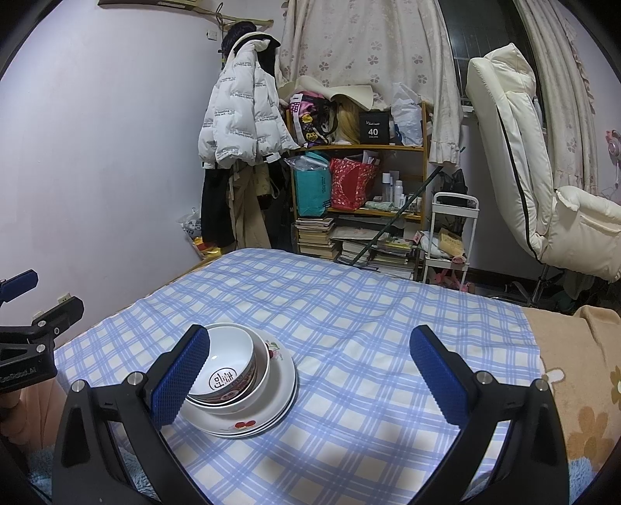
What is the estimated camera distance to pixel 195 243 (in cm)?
127.2

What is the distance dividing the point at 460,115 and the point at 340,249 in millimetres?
953

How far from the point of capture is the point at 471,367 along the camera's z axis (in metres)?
0.28

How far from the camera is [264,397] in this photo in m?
0.28

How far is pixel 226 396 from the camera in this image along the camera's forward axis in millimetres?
222

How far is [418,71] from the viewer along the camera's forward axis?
2.865 feet

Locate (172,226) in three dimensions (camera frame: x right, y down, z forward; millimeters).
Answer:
(-813, -187, 1245)

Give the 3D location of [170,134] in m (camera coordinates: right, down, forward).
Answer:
(-0.813, -0.722, 1.093)

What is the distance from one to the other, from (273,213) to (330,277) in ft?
2.87

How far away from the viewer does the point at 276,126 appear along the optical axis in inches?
40.81

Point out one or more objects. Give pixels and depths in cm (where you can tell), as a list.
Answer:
- wider white bowl (261, 373): 25.6 cm
- blue-and-white checked cloth (349, 330): 40.9 cm
- cream padded recliner chair (523, 155)
- tan flower-printed blanket (582, 388)

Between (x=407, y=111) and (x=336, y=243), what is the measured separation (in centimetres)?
78.4

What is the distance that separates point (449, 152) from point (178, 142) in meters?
1.42

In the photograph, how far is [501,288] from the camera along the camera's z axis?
3.581ft

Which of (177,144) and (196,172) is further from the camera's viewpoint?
(196,172)

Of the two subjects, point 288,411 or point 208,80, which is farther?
point 208,80

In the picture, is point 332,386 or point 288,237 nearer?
point 332,386

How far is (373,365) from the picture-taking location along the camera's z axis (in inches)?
13.11
